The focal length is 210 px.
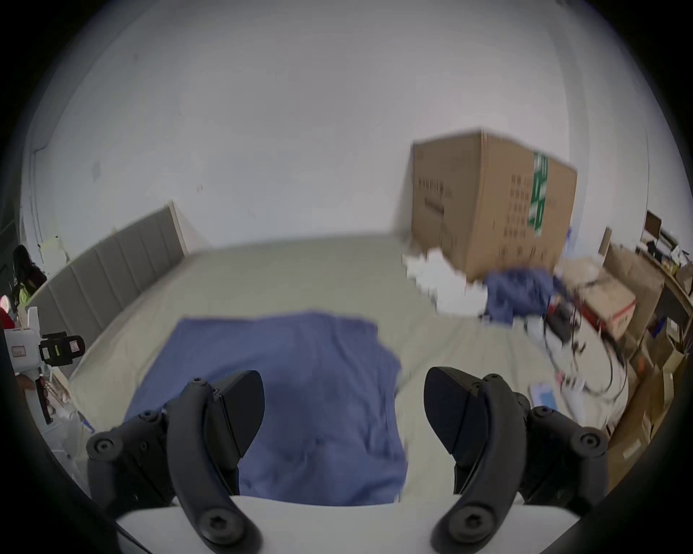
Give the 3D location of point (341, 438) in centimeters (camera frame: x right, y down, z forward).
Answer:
(-0.8, 26.7, 27.2)

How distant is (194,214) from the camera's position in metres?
1.051

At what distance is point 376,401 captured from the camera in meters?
0.329

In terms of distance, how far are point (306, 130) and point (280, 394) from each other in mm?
1106

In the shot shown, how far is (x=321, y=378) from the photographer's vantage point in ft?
1.244

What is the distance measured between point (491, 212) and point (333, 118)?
85.2 centimetres

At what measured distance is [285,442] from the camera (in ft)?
0.877

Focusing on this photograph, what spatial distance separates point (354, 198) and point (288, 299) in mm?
684

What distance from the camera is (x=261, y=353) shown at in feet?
1.435

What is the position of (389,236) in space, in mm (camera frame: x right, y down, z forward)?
(233, -221, 1075)

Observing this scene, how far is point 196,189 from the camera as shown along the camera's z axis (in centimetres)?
97.1

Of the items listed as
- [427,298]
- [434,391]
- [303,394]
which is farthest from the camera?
[427,298]

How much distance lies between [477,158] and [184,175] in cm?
148.9

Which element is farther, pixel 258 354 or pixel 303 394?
pixel 258 354

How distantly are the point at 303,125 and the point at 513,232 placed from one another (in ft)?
3.401

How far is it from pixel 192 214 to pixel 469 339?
154.9 cm

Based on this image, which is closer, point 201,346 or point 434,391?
point 434,391

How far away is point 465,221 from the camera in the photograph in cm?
55.1

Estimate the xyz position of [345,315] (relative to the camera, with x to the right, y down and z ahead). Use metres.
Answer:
(-0.003, 0.105, 0.560)

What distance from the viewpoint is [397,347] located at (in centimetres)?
44.9

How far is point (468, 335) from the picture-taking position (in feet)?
1.478

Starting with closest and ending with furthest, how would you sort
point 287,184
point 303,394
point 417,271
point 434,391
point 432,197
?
point 434,391, point 303,394, point 417,271, point 432,197, point 287,184

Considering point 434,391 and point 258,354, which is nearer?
point 434,391
